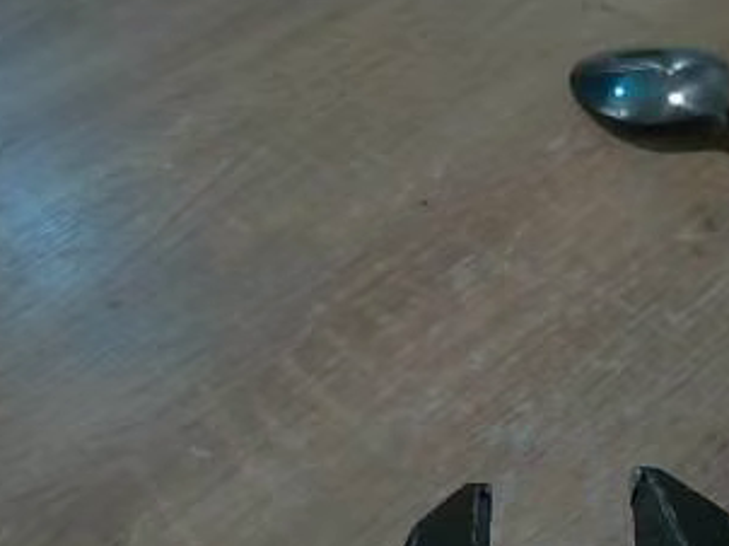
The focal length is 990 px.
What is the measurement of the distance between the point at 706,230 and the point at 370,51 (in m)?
0.161

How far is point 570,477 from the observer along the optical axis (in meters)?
0.231

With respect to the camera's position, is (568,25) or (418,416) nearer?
(418,416)

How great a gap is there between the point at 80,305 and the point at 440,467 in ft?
0.440

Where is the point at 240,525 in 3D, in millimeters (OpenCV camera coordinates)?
(-30, 62, 244)

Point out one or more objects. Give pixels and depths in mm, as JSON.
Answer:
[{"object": "spoon", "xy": [660, 83], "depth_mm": 320}]

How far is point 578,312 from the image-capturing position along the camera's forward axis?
26.9cm

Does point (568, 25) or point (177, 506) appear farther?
point (568, 25)

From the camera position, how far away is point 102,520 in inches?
9.98

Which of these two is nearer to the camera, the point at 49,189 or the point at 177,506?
the point at 177,506

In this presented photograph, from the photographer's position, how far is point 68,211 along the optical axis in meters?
0.354

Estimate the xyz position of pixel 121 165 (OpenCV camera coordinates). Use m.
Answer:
(-0.084, -0.037, 0.367)

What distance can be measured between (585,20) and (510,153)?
0.083m

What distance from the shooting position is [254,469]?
0.838 ft

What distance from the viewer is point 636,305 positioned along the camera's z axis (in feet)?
0.873

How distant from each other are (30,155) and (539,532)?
25.2cm

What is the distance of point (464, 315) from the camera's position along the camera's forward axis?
0.277 m

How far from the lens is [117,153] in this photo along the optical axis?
37.4 cm
